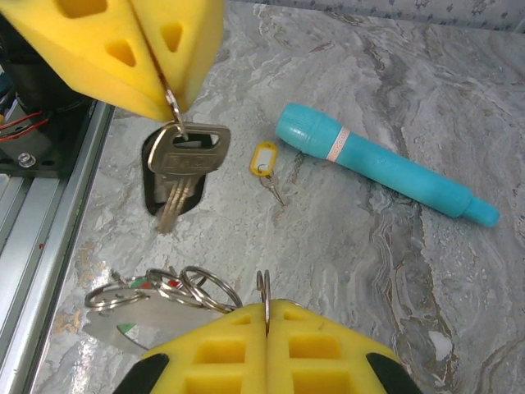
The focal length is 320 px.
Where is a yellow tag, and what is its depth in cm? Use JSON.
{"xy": [262, 158], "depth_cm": 32.9}
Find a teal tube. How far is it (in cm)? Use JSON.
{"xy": [377, 164], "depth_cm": 31.2}
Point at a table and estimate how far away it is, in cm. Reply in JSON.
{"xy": [394, 272], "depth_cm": 28.1}
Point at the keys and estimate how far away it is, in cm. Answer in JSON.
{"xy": [184, 160], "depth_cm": 9.4}
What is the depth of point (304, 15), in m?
0.523
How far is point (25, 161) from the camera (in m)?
0.279
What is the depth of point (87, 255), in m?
0.253
